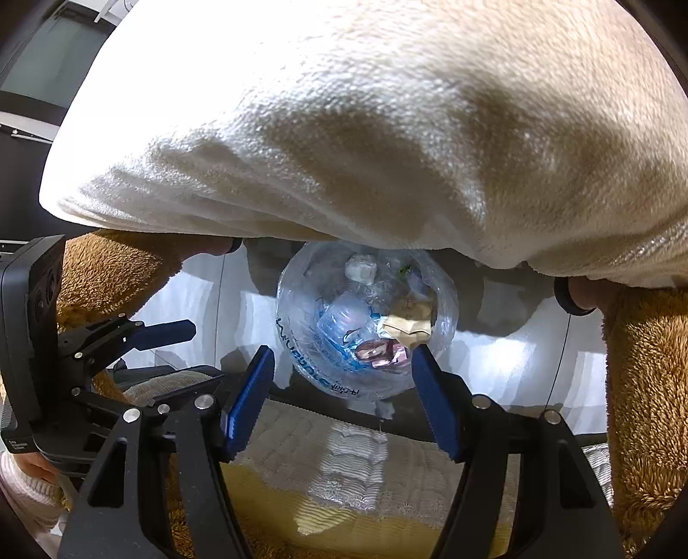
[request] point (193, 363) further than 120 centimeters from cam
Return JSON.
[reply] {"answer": false}
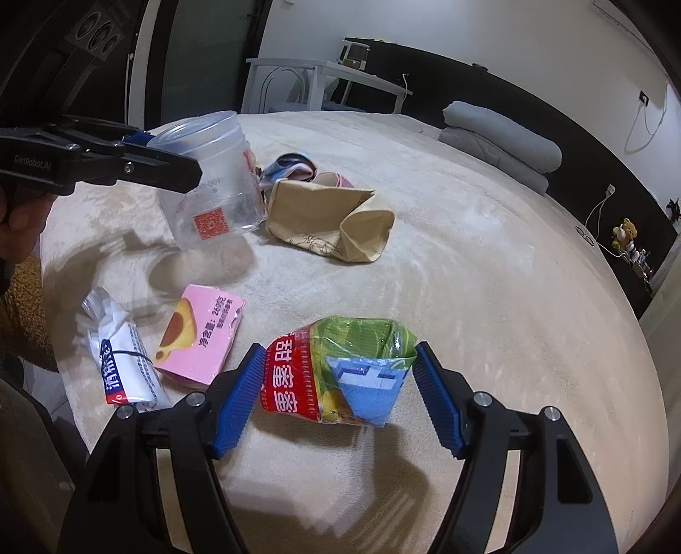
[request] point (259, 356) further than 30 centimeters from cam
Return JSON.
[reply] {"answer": false}
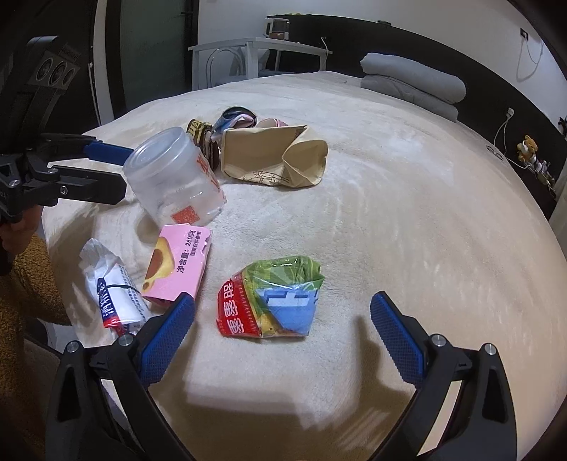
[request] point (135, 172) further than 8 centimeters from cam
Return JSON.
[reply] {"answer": true}
